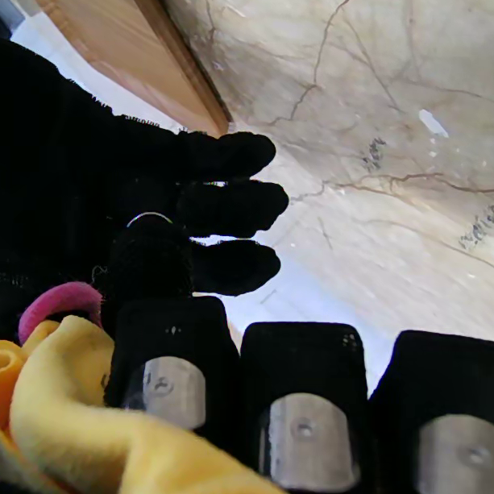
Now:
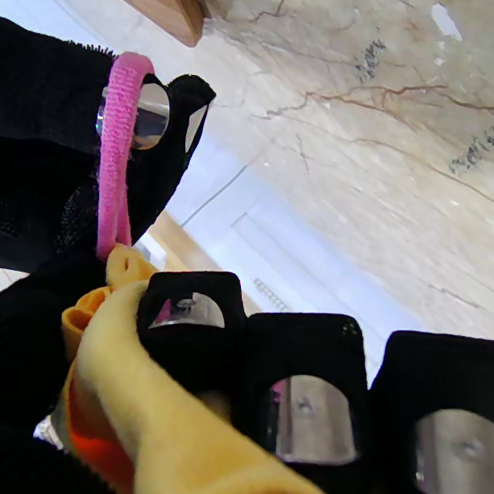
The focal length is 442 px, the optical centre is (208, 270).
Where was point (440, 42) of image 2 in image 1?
[431, 138]
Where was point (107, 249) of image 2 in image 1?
moved
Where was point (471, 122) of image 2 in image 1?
[470, 203]
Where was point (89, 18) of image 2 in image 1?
hidden
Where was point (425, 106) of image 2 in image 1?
[428, 190]
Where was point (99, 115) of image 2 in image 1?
moved
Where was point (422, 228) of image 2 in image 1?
[446, 301]
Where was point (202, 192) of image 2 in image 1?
hidden
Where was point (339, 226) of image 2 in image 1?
[368, 302]
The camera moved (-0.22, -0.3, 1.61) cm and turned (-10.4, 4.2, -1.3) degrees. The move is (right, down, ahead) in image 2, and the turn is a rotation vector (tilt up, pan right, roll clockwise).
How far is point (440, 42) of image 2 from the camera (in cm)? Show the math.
In image 1: (431, 138)
Lens distortion: small
Without the rotation = (431, 138) rotated by (10.4, -4.2, 1.3) degrees = (410, 56)
Shift in x = 410 - 440 = -30 px
Pixels from centre = 410 - 208 = 202 px
Depth = (focal length * move right - pixels from centre * move ahead) / shift = (442 * (-0.22) - 202 * 1.61) / (-30) = (-97.24 - 325.22) / (-30) = -422.46 / (-30) = 14.1 cm
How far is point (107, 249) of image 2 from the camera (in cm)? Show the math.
In image 1: it moved, so can't triangulate
Estimated depth ≈ 10.9 cm
